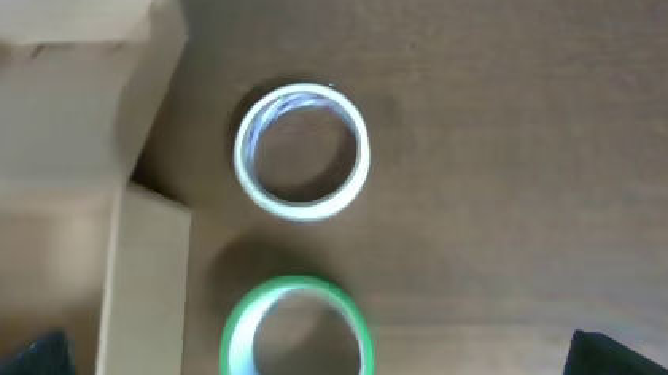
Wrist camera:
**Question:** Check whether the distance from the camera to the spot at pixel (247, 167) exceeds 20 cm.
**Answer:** yes

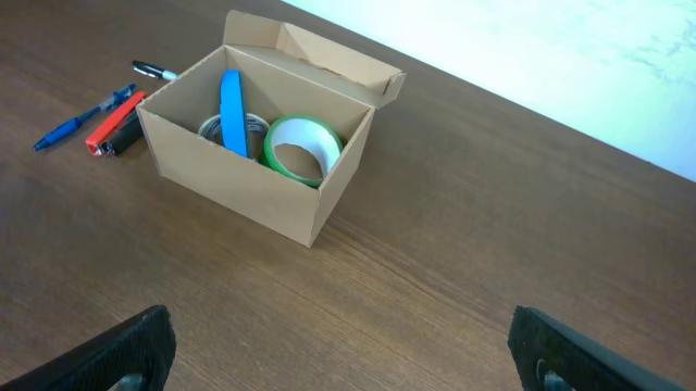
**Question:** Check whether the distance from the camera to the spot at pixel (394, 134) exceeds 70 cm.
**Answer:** no

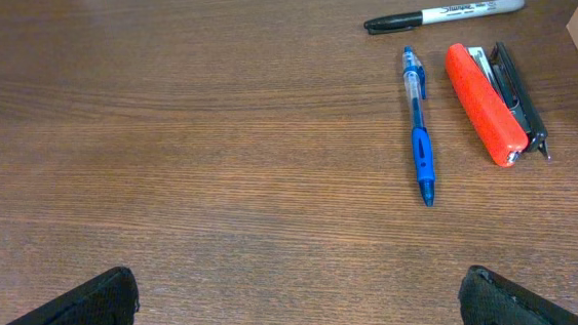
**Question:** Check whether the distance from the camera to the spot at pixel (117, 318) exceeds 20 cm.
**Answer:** no

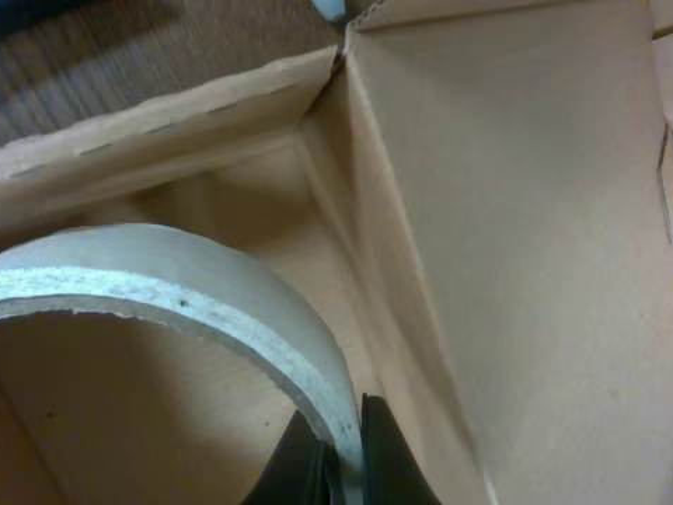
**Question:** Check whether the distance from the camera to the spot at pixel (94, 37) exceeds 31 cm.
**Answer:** no

